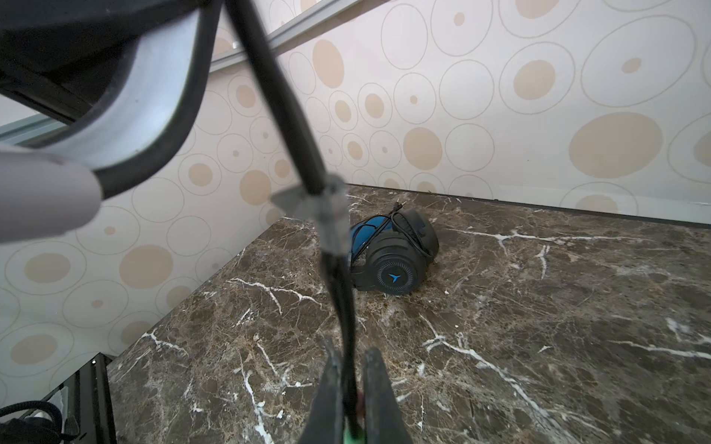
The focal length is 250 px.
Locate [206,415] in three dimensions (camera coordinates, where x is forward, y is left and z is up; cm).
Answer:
(38.7, 22.8, -27.8)

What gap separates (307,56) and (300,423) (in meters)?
0.747

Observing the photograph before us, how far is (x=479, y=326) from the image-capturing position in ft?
1.163

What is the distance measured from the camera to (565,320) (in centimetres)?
32.5

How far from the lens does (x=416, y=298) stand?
42.0 cm

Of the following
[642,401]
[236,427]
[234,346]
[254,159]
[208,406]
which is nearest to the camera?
[642,401]

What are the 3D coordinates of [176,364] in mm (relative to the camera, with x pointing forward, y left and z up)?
(484, 344, -256)

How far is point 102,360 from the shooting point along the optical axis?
569 millimetres

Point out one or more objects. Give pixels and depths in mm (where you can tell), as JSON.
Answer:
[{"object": "black headset", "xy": [392, 266], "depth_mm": 390}, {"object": "black cord", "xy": [339, 278]}]

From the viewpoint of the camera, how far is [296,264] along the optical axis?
594 mm

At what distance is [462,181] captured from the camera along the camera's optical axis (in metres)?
0.600

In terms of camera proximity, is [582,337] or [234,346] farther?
[234,346]

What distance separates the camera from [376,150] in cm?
71.2

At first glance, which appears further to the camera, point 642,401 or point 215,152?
point 215,152

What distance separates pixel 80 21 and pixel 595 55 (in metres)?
0.537

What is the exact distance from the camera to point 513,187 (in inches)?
21.01

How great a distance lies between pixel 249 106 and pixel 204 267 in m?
0.461

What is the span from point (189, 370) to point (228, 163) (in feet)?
1.626
